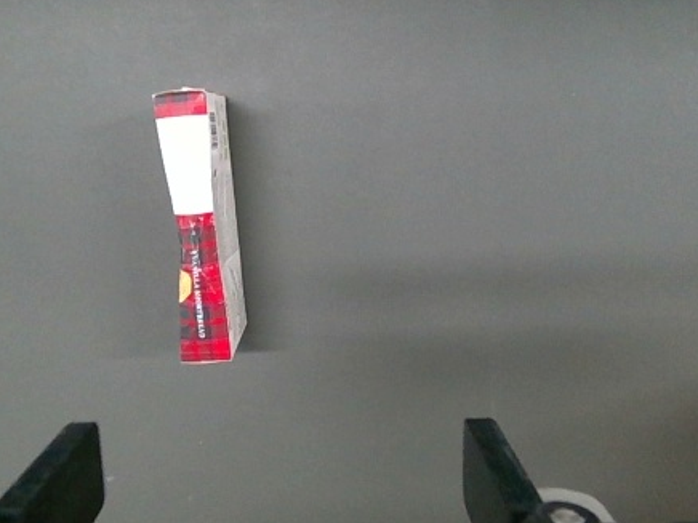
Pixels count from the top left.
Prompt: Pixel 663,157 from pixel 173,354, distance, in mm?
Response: about 467 millimeters

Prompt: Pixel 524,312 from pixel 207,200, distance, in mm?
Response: about 299 millimeters

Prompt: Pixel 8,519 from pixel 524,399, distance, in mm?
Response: about 537 millimeters

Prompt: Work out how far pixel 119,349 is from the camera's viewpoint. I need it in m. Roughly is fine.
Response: about 0.56 meters

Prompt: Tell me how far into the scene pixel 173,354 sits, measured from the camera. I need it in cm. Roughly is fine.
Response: about 57 centimeters

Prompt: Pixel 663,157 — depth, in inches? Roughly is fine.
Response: about 21 inches

